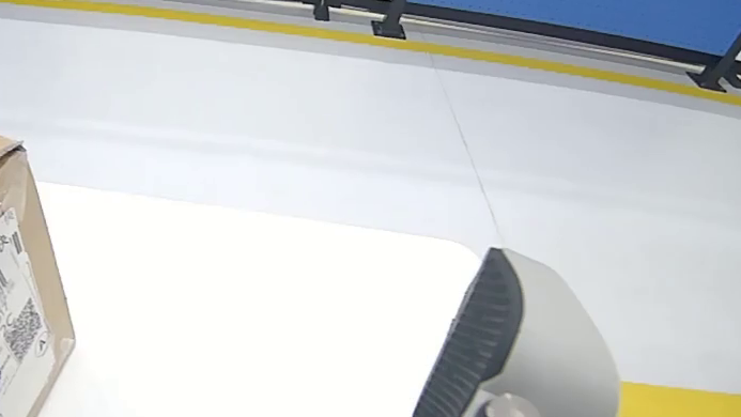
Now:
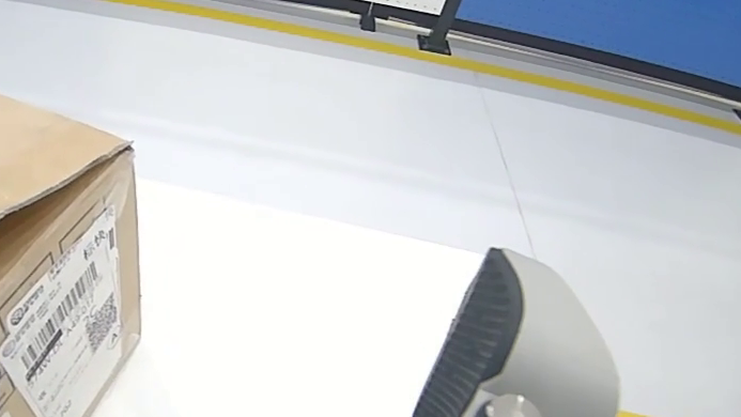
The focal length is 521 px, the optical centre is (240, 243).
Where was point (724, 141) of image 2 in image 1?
[679, 104]
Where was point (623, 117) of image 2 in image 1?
[580, 87]
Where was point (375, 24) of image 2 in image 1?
[329, 13]
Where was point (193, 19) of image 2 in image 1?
[146, 21]
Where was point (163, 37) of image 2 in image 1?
[117, 42]
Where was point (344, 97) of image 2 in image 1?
[303, 88]
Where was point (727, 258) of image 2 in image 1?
[689, 217]
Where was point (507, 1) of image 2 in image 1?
out of view
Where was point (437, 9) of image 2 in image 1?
out of view
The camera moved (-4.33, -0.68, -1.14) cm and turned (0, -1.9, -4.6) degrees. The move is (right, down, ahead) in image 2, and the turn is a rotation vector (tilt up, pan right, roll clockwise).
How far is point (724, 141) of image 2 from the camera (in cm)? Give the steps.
Same point in image 1: (679, 104)
Lens distortion: too large to triangulate
Depth by eye ≈ 192.6 cm
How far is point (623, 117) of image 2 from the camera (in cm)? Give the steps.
Same point in image 1: (580, 87)
Lens distortion: too large to triangulate
Depth by eye ≈ 195.0 cm
